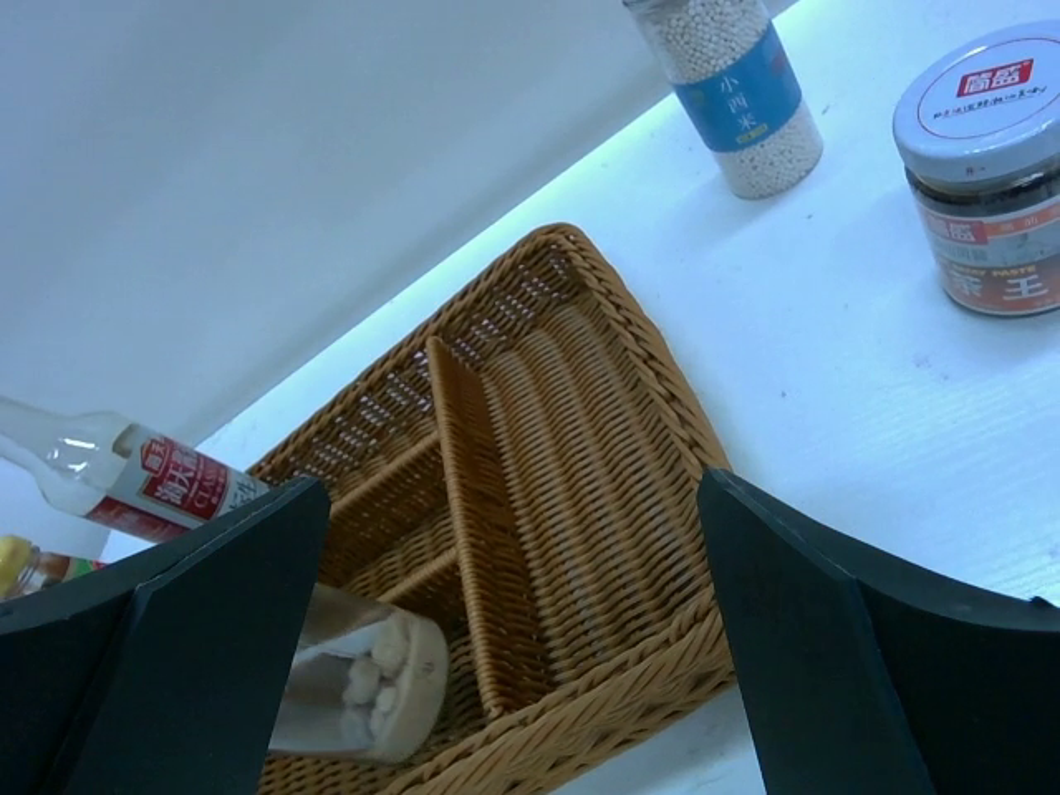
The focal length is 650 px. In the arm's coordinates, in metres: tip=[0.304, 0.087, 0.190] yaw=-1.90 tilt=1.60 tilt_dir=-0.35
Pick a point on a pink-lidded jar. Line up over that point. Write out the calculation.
Pink-lidded jar: pixel (978, 123)
Where the gripper would land: (794, 682)
Gap right in the image: about 0.139 m
Gap up in the image: about 0.129 m
Image right, in the arm's axes = (cos(yaw), sin(yaw)) = (cos(-1.90), sin(-1.90)) = (-0.323, -0.946)
Image up, in the arm's axes = (-sin(yaw), cos(yaw)) = (0.946, -0.323)
Move = gap right * image right + gap up * image up = 0.139 * (-0.323, -0.946) + 0.129 * (0.946, -0.323) = (0.077, -0.173) m
Target = tip + move = (0.304, 0.087) + (0.077, -0.173) = (0.381, -0.086) m
Distance to move = sqrt(0.077^2 + (-0.173)^2) = 0.189 m
Lined up before the move (within 0.02 m)? 0.189 >= 0.02, so no
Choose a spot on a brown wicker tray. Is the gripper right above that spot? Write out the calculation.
Brown wicker tray: pixel (509, 464)
Where the gripper would land: (794, 682)
Gap right in the image: about -0.131 m
Gap up in the image: about 0.156 m
Image right, in the arm's axes = (cos(yaw), sin(yaw)) = (cos(-1.90), sin(-1.90)) = (-0.323, -0.946)
Image up, in the arm's axes = (-sin(yaw), cos(yaw)) = (0.946, -0.323)
Move = gap right * image right + gap up * image up = -0.131 * (-0.323, -0.946) + 0.156 * (0.946, -0.323) = (0.190, 0.074) m
Target = tip + move = (0.304, 0.087) + (0.190, 0.074) = (0.494, 0.161) m
Distance to move = sqrt(0.190^2 + 0.074^2) = 0.204 m
Lined up (within 0.02 m)? 0.204 >= 0.02, so no
